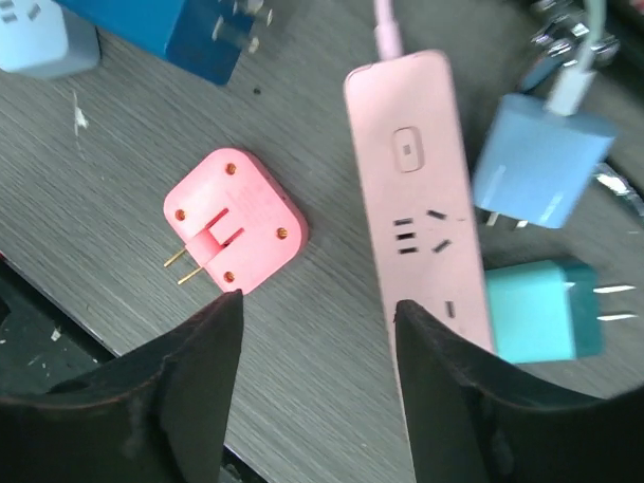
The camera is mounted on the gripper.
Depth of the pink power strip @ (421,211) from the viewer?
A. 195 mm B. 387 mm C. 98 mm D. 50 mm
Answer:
A.
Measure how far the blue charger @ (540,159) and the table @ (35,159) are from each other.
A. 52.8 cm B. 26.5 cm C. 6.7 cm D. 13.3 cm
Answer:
B.
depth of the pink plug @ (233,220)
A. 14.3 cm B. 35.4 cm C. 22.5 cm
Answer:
C.
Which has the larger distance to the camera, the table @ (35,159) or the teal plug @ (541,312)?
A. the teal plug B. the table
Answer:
B.
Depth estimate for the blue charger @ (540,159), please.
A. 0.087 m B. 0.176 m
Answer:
B.
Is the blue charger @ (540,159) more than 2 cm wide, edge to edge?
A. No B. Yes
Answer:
B.
